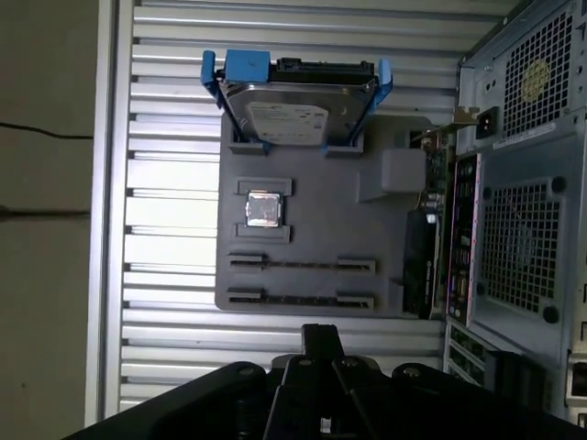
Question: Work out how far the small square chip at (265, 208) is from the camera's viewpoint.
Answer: 35.9 cm

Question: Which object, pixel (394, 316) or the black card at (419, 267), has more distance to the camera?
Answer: pixel (394, 316)

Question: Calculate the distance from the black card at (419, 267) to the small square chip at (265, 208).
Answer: 15.3 cm

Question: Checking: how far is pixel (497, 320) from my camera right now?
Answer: 28.1 cm

